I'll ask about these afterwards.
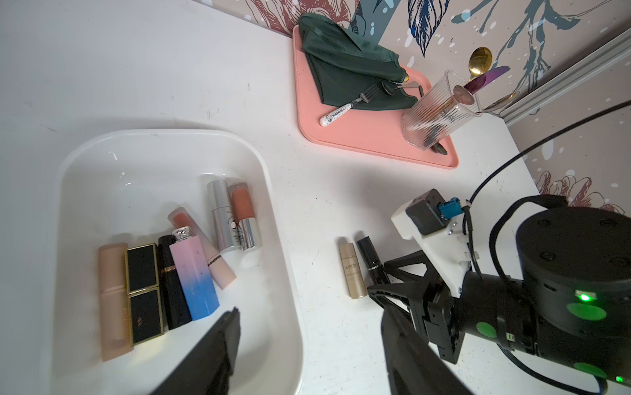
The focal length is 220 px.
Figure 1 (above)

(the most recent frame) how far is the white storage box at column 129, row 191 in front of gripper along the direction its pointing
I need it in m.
0.146 metres
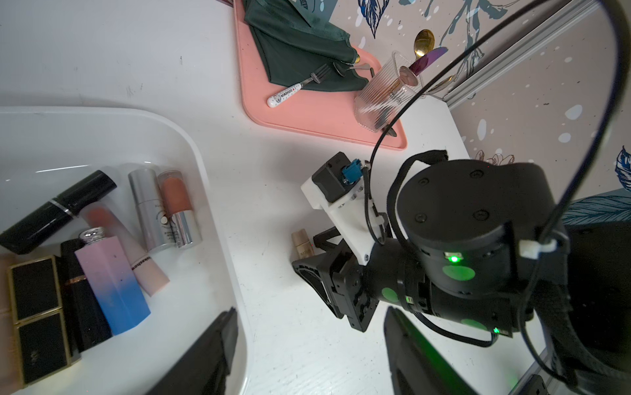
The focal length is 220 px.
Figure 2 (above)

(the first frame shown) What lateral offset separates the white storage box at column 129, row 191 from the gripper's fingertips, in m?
left: 0.191 metres
